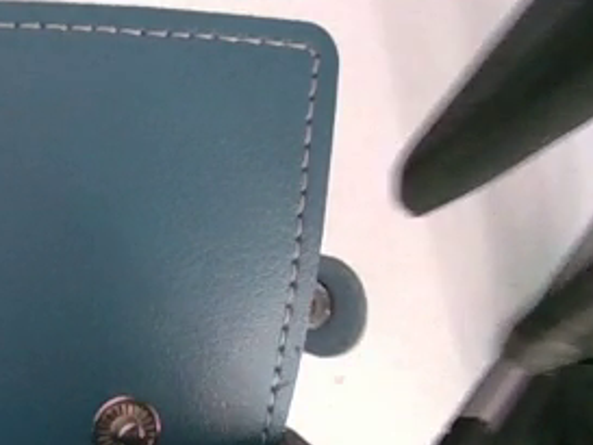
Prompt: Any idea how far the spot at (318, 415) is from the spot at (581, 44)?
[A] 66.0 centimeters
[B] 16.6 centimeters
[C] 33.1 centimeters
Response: B

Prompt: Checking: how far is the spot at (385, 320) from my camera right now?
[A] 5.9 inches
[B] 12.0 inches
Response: B

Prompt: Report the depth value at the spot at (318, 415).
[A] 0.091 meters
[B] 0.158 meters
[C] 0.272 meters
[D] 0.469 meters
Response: C

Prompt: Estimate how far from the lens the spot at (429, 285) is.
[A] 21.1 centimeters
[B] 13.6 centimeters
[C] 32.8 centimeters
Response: C

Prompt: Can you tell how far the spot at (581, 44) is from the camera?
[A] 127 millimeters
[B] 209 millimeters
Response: A

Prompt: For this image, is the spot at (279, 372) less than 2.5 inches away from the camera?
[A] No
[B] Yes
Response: A

